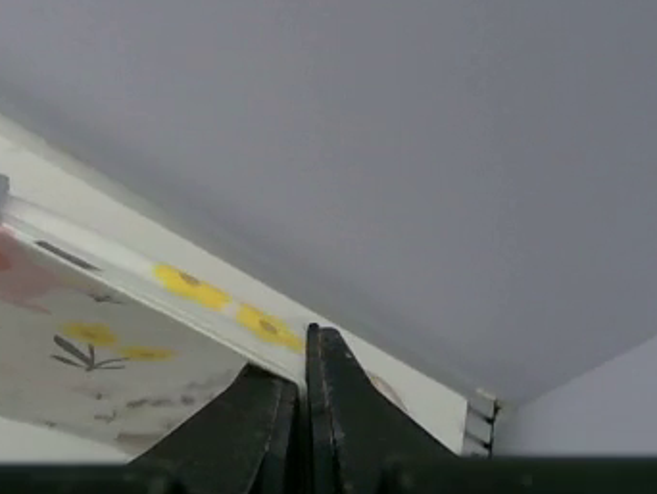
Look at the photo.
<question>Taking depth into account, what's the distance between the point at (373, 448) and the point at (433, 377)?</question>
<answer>Approximately 688 mm</answer>
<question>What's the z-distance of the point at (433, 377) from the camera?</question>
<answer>Approximately 757 mm</answer>
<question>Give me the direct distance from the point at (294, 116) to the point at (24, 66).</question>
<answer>Approximately 229 mm</answer>
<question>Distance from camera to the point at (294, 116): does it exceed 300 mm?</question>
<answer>Yes</answer>
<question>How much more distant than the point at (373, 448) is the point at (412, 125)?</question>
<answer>Approximately 481 mm</answer>
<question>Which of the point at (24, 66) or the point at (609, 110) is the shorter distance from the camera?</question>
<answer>The point at (609, 110)</answer>
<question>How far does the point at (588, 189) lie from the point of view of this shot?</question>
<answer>Approximately 573 mm</answer>
